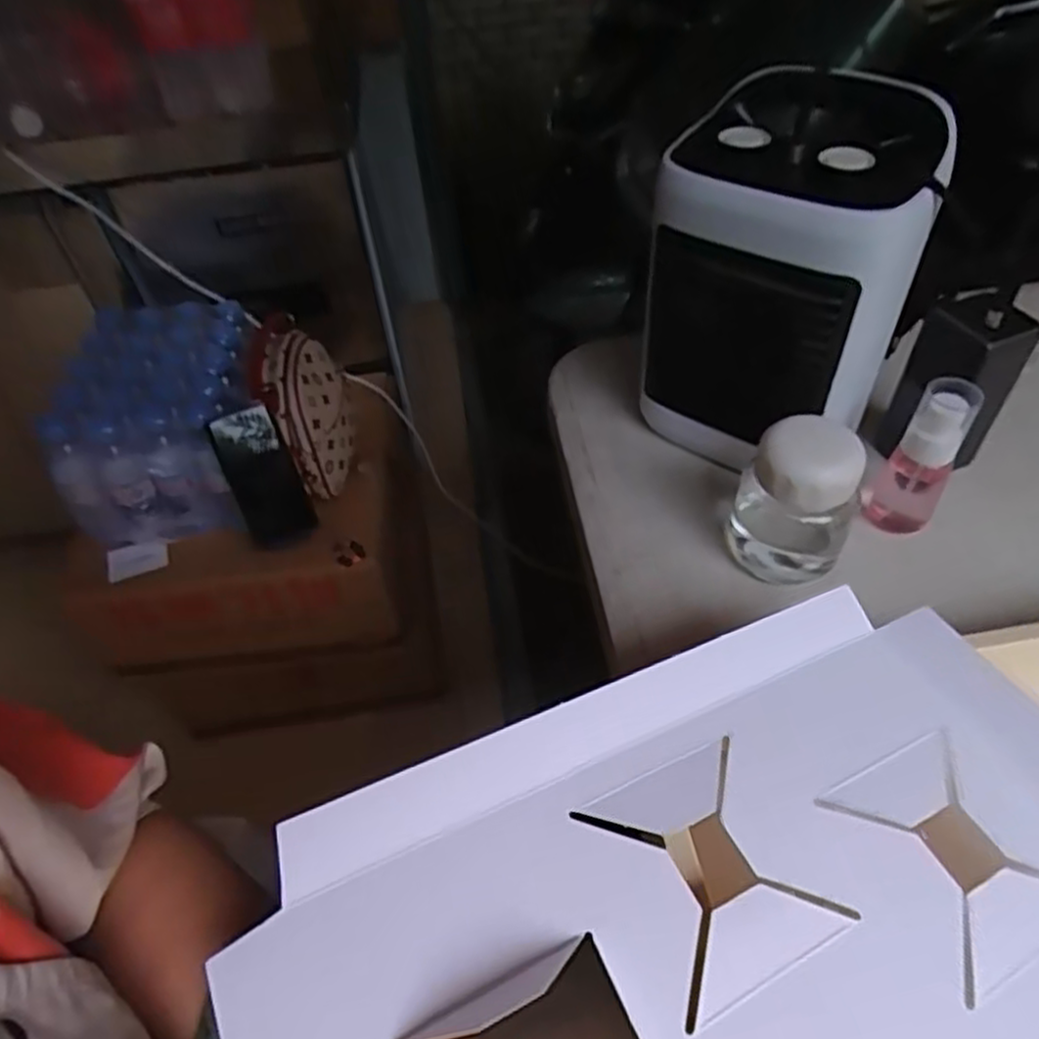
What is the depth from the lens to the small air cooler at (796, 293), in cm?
51.3
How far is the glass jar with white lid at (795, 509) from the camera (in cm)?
48.6
